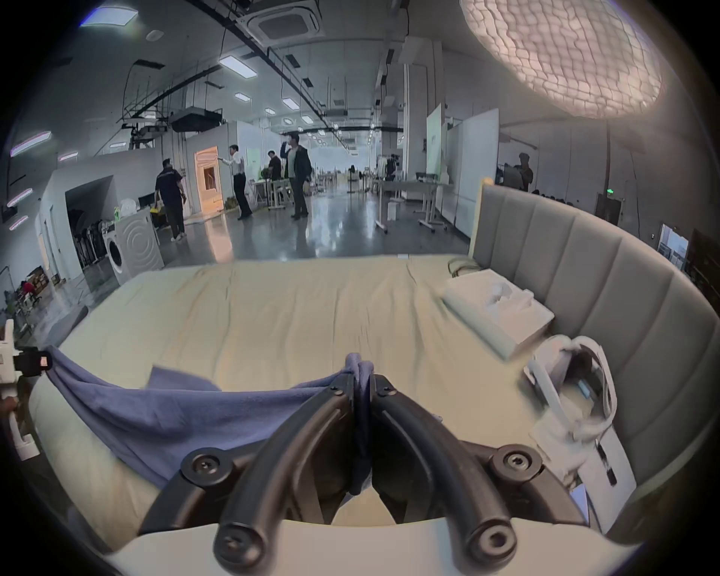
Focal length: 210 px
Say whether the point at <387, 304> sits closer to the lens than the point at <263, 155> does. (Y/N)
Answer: Y
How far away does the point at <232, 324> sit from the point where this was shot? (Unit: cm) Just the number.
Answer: 52.2
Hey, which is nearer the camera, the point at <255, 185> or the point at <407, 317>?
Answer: point at <407, 317>
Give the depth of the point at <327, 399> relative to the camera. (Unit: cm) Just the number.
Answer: 7.9
